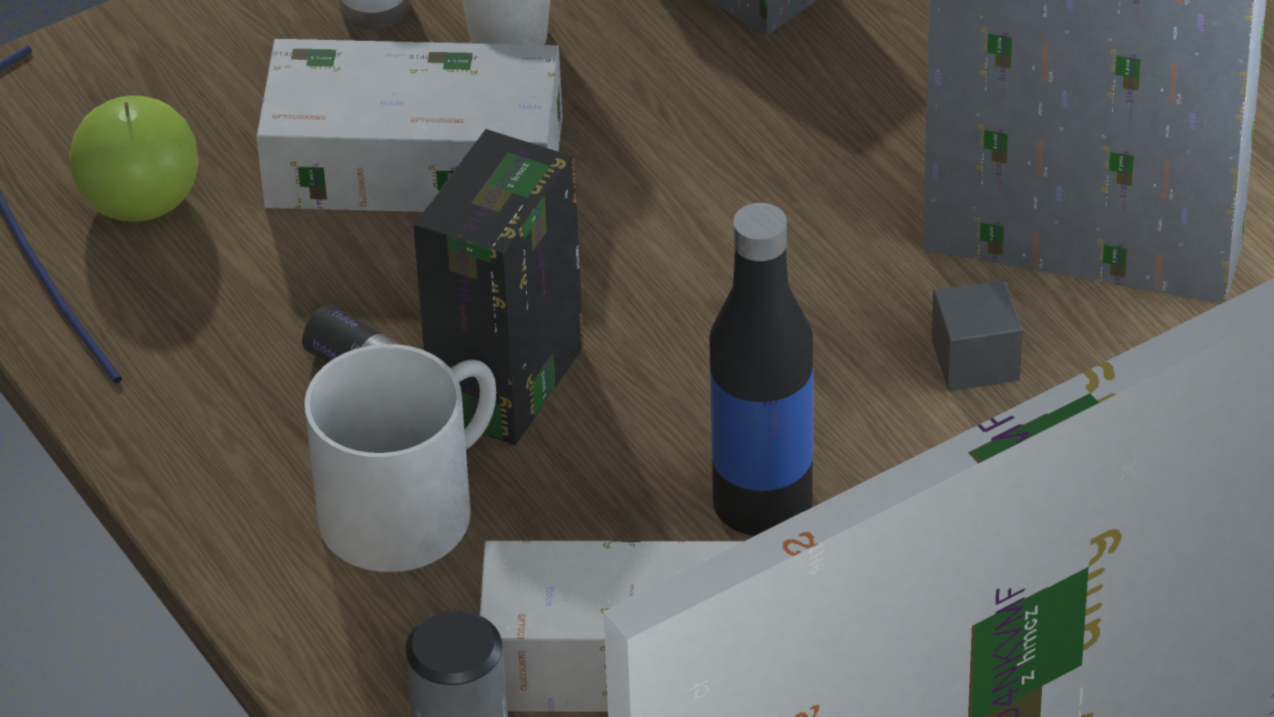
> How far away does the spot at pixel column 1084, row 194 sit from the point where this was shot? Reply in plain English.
From the viewpoint of this photo, the spot at pixel column 1084, row 194 is 9.2 ft away.
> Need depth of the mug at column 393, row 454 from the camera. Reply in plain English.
The mug at column 393, row 454 appears at a camera distance of 8.6 ft.
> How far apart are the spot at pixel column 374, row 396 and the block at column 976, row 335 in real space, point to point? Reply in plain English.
Between the spot at pixel column 374, row 396 and the block at column 976, row 335, the distance is 1.2 ft.
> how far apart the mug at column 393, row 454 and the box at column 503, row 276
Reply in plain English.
A string stretched from the mug at column 393, row 454 to the box at column 503, row 276 would measure 0.4 ft.
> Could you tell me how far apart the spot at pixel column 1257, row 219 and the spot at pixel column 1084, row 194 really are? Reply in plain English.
The spot at pixel column 1257, row 219 and the spot at pixel column 1084, row 194 sit about 0.5 ft from each other.
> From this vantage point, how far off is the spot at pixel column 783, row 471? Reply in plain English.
The spot at pixel column 783, row 471 sits 8.7 ft from the camera.
